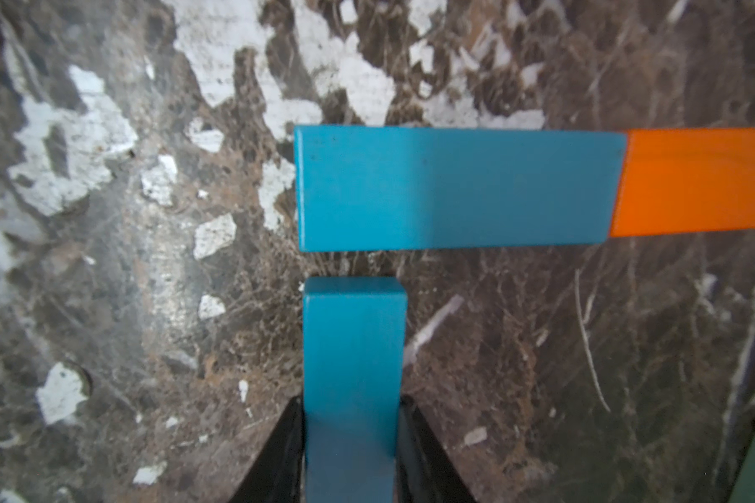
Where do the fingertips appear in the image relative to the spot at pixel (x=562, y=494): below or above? Above.
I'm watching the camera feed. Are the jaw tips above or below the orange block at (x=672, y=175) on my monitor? Below.
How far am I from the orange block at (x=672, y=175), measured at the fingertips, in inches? 4.6 inches.
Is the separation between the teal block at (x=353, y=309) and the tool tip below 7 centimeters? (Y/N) Y.
